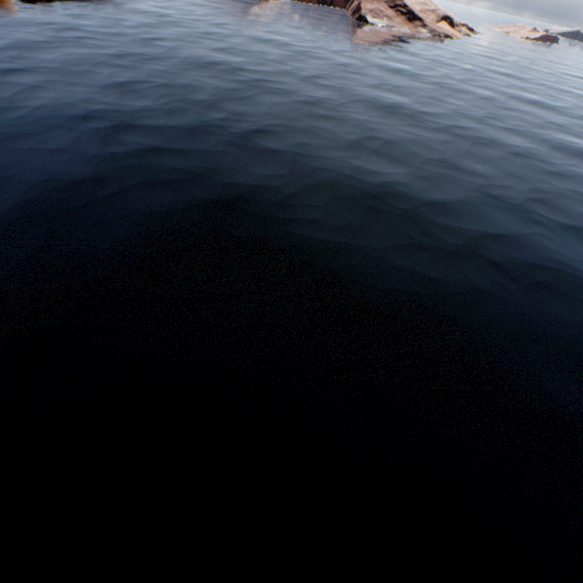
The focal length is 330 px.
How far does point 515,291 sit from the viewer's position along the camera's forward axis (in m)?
15.3

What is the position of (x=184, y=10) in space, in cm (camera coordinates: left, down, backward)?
(1878, -4965, -5800)

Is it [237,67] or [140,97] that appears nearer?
[140,97]

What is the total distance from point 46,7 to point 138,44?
1903cm

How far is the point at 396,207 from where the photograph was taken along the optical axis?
63.0 ft

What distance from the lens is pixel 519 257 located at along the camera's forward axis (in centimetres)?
1728

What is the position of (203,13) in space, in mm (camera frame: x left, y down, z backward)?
(15690, -49641, -58570)

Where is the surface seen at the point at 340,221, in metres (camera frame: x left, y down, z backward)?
(-2.62, -3.74, -17.36)

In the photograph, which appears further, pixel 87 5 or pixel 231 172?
pixel 87 5

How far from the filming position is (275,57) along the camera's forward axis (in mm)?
42213

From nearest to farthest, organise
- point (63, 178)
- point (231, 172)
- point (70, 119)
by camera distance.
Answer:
point (63, 178)
point (231, 172)
point (70, 119)

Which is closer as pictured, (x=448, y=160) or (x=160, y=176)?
(x=160, y=176)

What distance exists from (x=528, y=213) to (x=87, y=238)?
25.2 metres

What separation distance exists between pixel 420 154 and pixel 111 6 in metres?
56.2

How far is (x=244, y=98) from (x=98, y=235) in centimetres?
2154

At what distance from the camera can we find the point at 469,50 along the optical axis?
77362mm

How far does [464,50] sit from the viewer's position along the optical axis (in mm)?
76025

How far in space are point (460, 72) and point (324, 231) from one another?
57.9 meters

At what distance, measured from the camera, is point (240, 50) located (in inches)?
1662

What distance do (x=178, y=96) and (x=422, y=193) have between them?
2115 centimetres

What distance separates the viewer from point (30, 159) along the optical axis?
57.2 ft

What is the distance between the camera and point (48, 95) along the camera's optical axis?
77.1 feet

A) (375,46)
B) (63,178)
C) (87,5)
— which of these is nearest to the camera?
(63,178)
